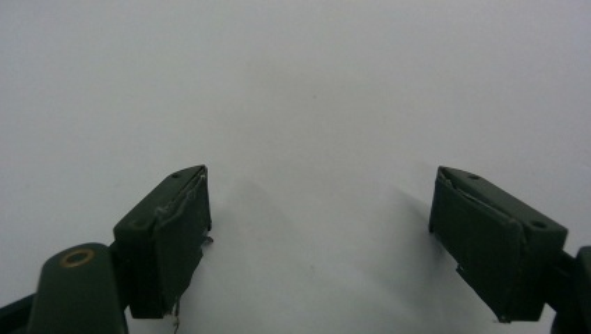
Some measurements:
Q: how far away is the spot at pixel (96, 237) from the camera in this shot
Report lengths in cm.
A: 10.5
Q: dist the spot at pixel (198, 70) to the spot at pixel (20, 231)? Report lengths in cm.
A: 9.2
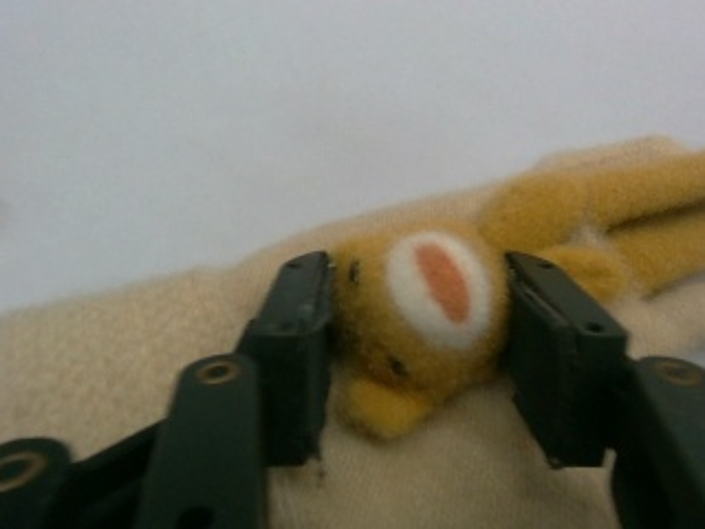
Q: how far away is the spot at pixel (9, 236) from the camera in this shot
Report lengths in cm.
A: 13.1
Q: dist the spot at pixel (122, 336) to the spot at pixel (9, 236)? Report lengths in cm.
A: 7.1
